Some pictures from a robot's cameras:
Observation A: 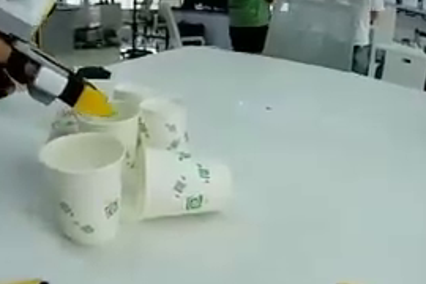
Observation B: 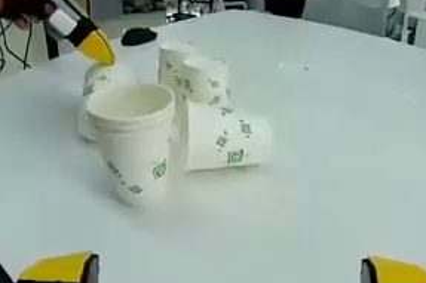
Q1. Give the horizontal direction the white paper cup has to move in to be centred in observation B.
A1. right

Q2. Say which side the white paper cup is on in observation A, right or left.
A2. left

